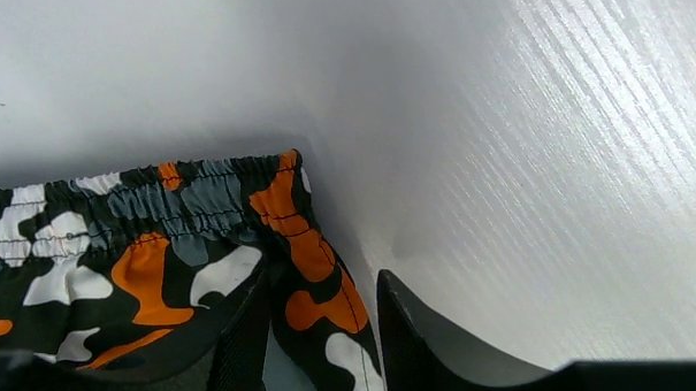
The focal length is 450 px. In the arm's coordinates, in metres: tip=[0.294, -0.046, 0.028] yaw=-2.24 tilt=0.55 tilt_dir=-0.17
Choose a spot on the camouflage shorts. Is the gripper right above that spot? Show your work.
Camouflage shorts: at (83, 273)
Where the gripper would land: (328, 269)
Gap right in the picture ≈ -0.087 m
Gap up in the picture ≈ -0.004 m
Picture right, in the arm's axes = (cos(yaw), sin(yaw)) = (cos(-2.24), sin(-2.24)) = (-0.620, -0.784)
Picture up, in the arm's axes = (-sin(yaw), cos(yaw)) = (0.784, -0.620)
Move = gap right × picture right + gap up × picture up = -0.087 × (-0.620, -0.784) + (-0.004) × (0.784, -0.620) = (0.051, 0.071) m
Goal = tip + move = (0.294, -0.046) + (0.051, 0.071) = (0.345, 0.025) m
Length of the move = √(0.051² + 0.071²) = 0.087 m
Lined up (within 0.02 m)? 0.087 ≥ 0.02, so no
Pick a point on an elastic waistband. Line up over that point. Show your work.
Elastic waistband: at (170, 199)
Where the gripper would land: (328, 269)
Gap right in the picture ≈ -0.056 m
Gap up in the picture ≈ 0.023 m
Picture right, in the arm's axes = (cos(yaw), sin(yaw)) = (cos(-2.24), sin(-2.24)) = (-0.620, -0.784)
Picture up, in the arm's axes = (-sin(yaw), cos(yaw)) = (0.784, -0.620)
Move = gap right × picture right + gap up × picture up = -0.056 × (-0.620, -0.784) + 0.023 × (0.784, -0.620) = (0.053, 0.030) m
Goal = tip + move = (0.294, -0.046) + (0.053, 0.030) = (0.347, -0.016) m
Length of the move = √(0.053² + 0.030²) = 0.061 m
Lined up before moving (within 0.02 m)? 0.061 ≥ 0.02, so no
